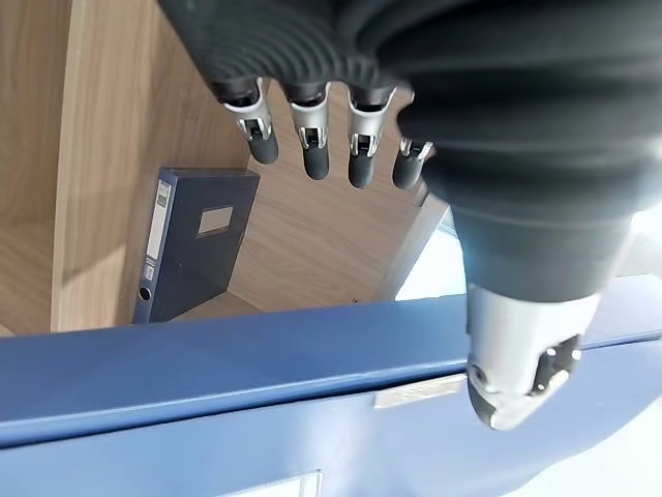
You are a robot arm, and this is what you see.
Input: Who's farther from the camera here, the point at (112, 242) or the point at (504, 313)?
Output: Comparing how far the point at (112, 242) and the point at (504, 313) are from the camera, the farther is the point at (112, 242).
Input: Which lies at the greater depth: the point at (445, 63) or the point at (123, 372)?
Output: For the point at (445, 63) versus the point at (123, 372), the deeper object is the point at (123, 372).
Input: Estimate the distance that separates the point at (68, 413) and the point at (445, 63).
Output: From the point at (68, 413) to the point at (445, 63) it is 13 cm.
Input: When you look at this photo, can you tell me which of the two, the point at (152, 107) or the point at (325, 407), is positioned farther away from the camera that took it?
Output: Looking at the point at (152, 107) and the point at (325, 407), the one further back is the point at (152, 107).
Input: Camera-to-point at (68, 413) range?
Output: The point at (68, 413) appears at a camera distance of 10 cm.
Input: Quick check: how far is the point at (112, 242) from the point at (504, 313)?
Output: The point at (504, 313) lies at a distance from the point at (112, 242) of about 53 cm.
